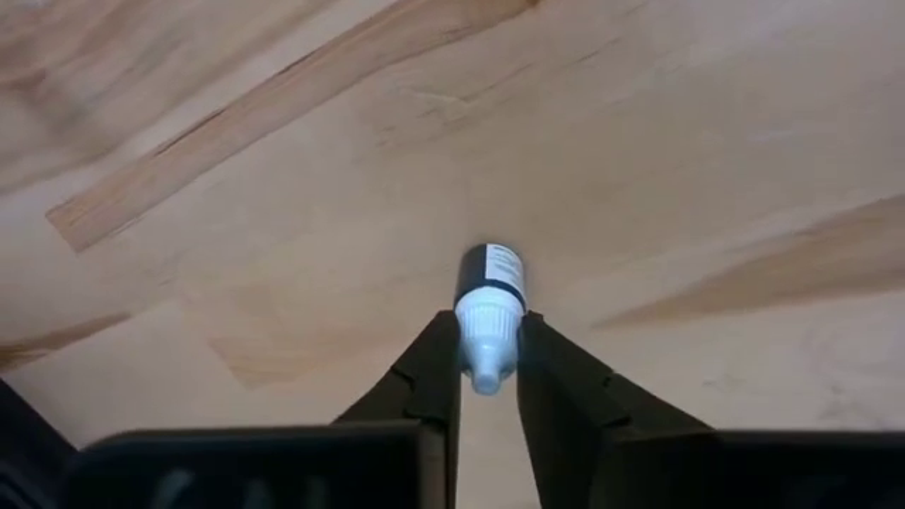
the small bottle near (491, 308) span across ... 0.014 metres
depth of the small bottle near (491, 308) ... 0.102 metres
